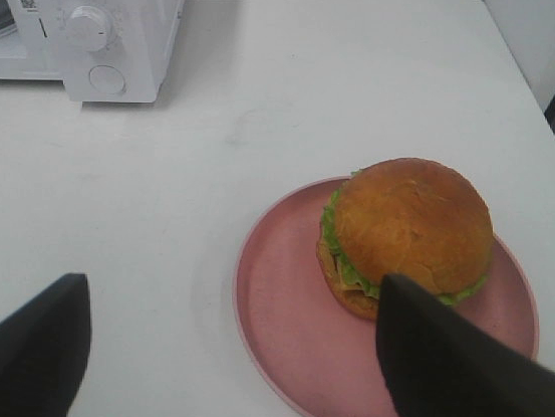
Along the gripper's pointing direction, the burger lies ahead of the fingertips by 6.7 inches.
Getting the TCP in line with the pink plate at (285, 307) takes 1.6 inches right and 6.0 inches down.
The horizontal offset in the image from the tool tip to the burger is 4.3 inches right.
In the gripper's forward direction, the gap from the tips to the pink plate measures 8.3 inches.
